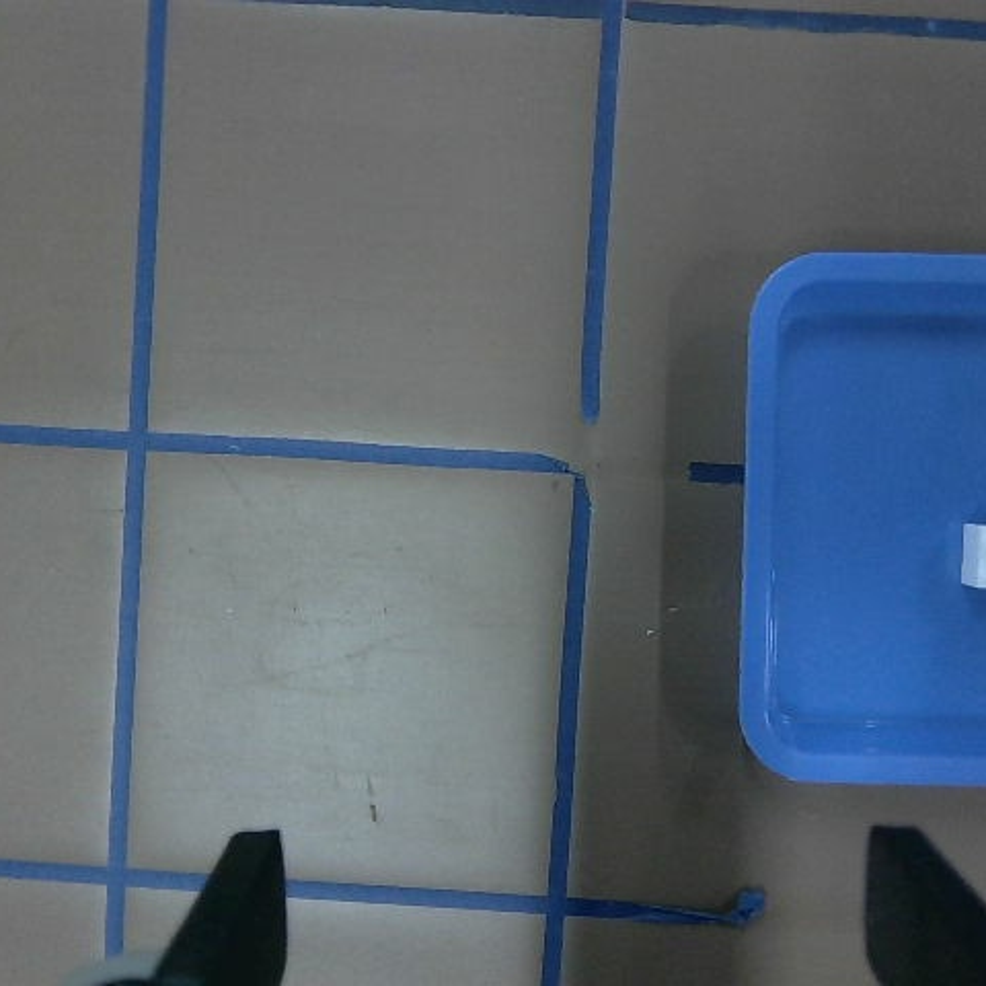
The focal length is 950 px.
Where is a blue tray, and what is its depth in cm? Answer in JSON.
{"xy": [933, 395], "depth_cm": 50.5}
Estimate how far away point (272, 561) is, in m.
0.52
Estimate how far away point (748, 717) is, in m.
0.48
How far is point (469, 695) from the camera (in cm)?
51.8
